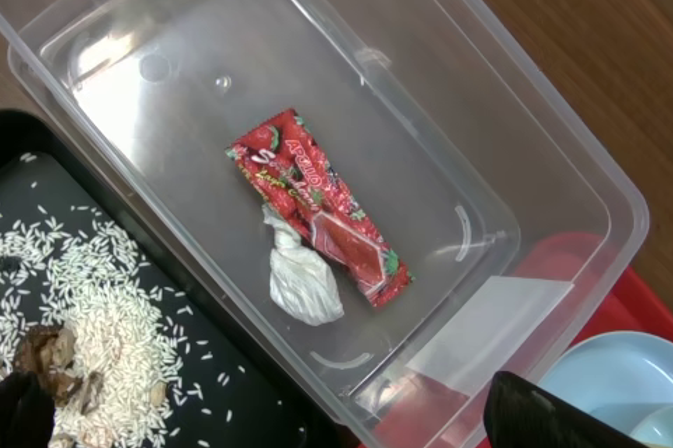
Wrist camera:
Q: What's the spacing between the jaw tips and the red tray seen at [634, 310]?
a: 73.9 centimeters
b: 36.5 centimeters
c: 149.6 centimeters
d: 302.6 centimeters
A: b
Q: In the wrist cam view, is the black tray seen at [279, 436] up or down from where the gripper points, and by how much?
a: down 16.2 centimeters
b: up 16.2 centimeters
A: a
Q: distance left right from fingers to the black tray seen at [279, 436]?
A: right 0.6 centimeters
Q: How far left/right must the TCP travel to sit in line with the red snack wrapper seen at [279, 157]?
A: right 0.6 centimeters
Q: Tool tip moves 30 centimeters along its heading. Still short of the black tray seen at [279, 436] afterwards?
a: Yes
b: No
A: b
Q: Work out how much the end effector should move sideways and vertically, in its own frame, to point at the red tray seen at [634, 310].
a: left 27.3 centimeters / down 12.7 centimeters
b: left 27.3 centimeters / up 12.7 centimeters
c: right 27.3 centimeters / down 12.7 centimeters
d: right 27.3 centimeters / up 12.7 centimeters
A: c
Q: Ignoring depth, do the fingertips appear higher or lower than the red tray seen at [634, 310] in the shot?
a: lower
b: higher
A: a
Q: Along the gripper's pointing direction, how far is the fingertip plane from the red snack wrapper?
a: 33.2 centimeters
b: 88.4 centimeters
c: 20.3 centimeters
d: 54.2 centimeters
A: c
